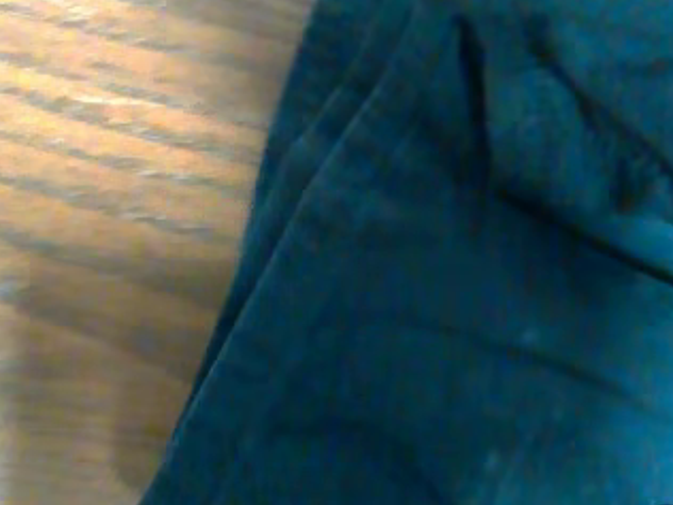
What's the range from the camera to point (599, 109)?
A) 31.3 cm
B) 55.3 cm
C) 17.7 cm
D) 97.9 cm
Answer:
C) 17.7 cm
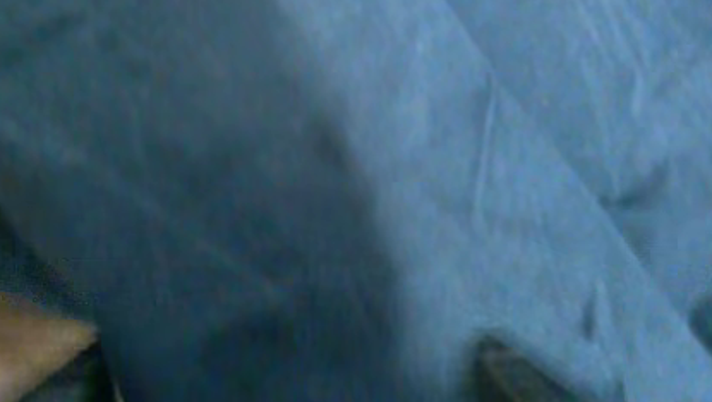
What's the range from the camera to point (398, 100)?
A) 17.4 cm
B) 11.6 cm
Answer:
A) 17.4 cm
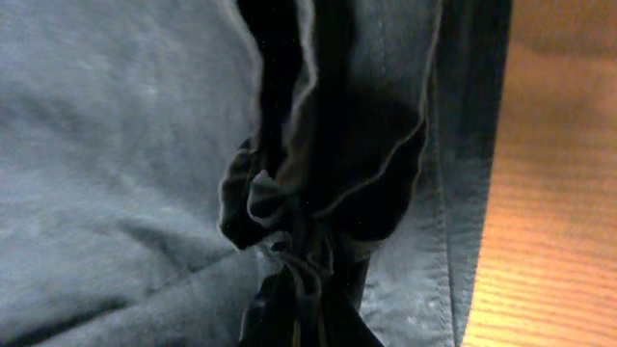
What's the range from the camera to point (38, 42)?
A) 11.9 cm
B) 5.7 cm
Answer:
A) 11.9 cm
